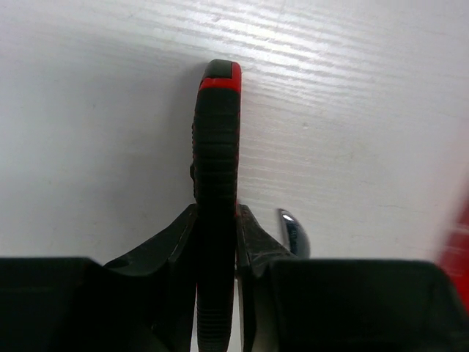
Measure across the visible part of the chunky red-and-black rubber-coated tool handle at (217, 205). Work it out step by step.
True size ≈ 1.4 cm
Edge pixels: (197, 205), (235, 206)
Size in pixels = √((235 − 197)² + (206 − 205)²) = 38 px
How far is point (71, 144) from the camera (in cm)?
13.5
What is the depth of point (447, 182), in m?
0.165
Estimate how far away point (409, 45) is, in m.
0.137
